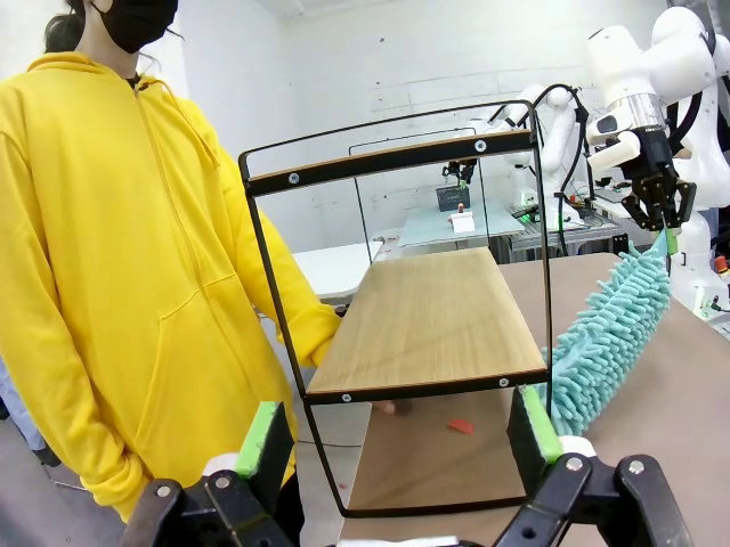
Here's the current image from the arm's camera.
- What's the camera's distance to the spot at pixel (426, 87) in centimetres? Return JSON.
- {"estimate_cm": 307.4}
- I'm trying to figure out how much farther back the spot at pixel (180, 213) is than the spot at pixel (635, 324). Any idea in centimetres? Return JSON.
- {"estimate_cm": 16.0}
- Looking at this photo, what's the depth of the spot at pixel (154, 296) in centimetres? Return JSON.
- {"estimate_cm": 47.4}
